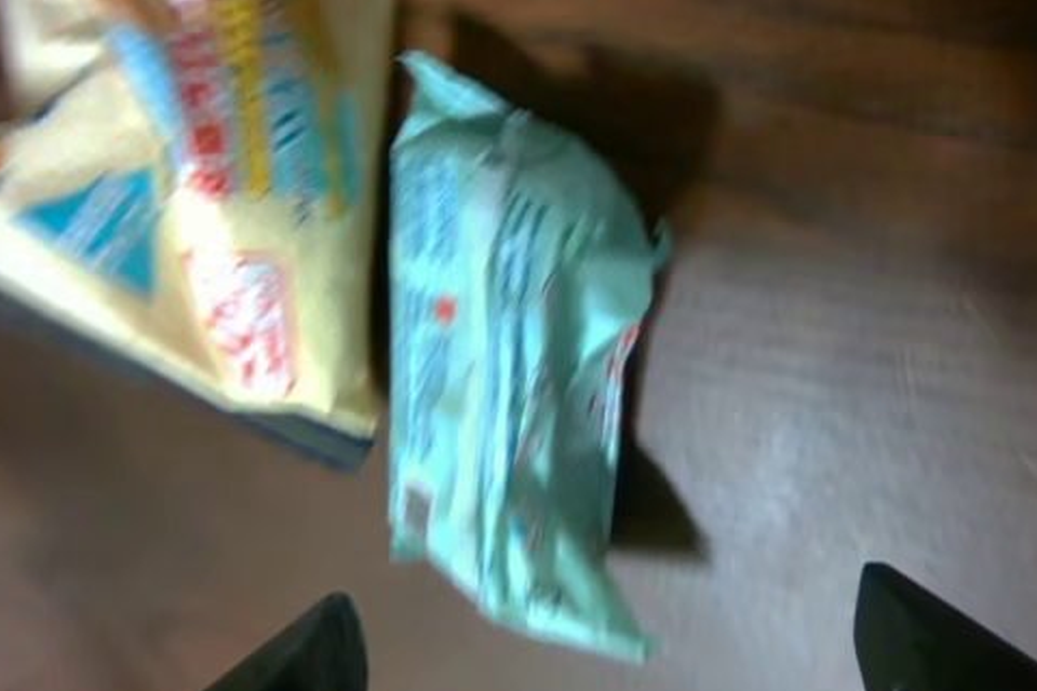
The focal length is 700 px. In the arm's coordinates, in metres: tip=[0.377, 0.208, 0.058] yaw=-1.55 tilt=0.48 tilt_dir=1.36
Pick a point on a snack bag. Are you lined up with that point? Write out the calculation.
Snack bag: pixel (117, 225)
Where the gripper would land: (733, 454)
Error right in the picture ≈ -0.139 m
Error up in the picture ≈ 0.046 m
Picture right, in the arm's axes = (cos(yaw), sin(yaw)) = (cos(-1.55), sin(-1.55)) = (0.021, -1.000)
Picture up, in the arm's axes = (-sin(yaw), cos(yaw)) = (1.000, 0.021)
Move = error right * picture right + error up * picture up = -0.139 * (0.021, -1.000) + 0.046 * (1.000, 0.021) = (0.043, 0.140) m
Target = tip + move = (0.377, 0.208) + (0.043, 0.140) = (0.420, 0.348) m
Distance to move = sqrt(0.043^2 + 0.140^2) = 0.146 m
Lined up (within 0.02 m)? 0.146 >= 0.02, so no
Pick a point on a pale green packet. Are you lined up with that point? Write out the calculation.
Pale green packet: pixel (526, 260)
Where the gripper would land: (733, 454)
Error right in the picture ≈ -0.033 m
Error up in the picture ≈ 0.044 m
Picture right, in the arm's axes = (cos(yaw), sin(yaw)) = (cos(-1.55), sin(-1.55)) = (0.021, -1.000)
Picture up, in the arm's axes = (-sin(yaw), cos(yaw)) = (1.000, 0.021)
Move = error right * picture right + error up * picture up = -0.033 * (0.021, -1.000) + 0.044 * (1.000, 0.021) = (0.043, 0.034) m
Target = tip + move = (0.377, 0.208) + (0.043, 0.034) = (0.420, 0.242) m
Distance to move = sqrt(0.043^2 + 0.034^2) = 0.055 m
Lined up (within 0.02 m)? 0.055 >= 0.02, so no
